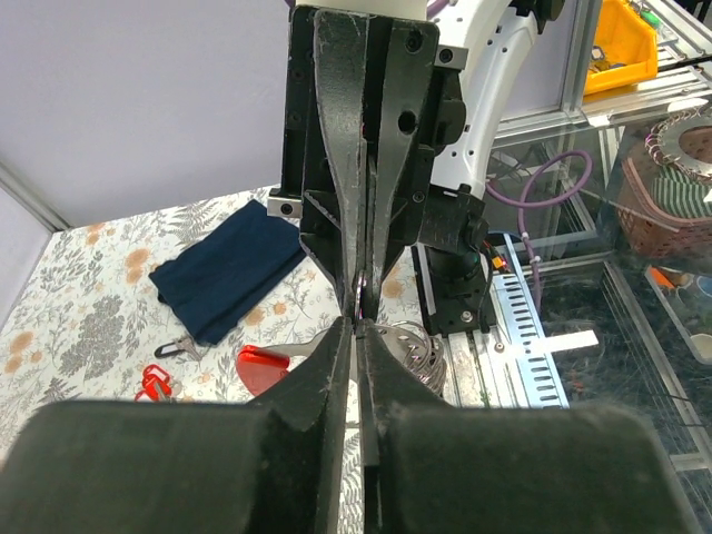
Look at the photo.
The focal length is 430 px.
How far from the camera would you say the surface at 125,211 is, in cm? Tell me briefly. Roughly 89.2 cm.
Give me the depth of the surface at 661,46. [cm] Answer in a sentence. It's roughly 79.7 cm from the lens.
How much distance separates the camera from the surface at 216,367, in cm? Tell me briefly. Somewhere near 58.3 cm.
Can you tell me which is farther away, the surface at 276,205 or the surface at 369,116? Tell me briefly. The surface at 276,205, I'd say.
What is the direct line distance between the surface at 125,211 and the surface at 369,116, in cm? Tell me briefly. 87.3 cm or so.
